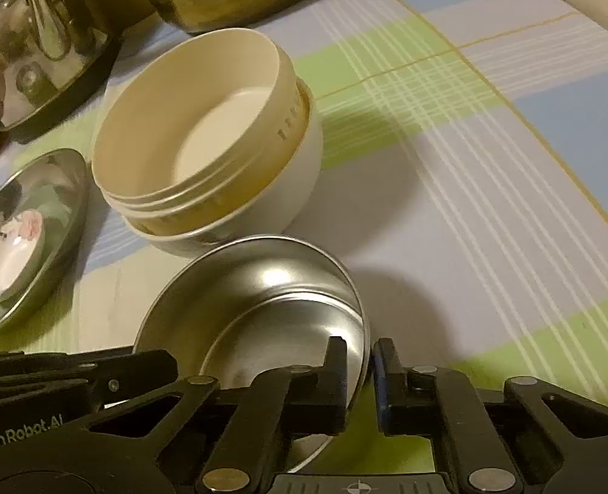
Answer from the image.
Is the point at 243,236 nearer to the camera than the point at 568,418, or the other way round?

the point at 568,418

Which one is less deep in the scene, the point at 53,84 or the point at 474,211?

the point at 474,211

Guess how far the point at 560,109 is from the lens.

24.0 centimeters

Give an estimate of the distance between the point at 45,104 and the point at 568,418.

61.9 centimeters

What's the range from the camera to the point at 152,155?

25.9 centimeters

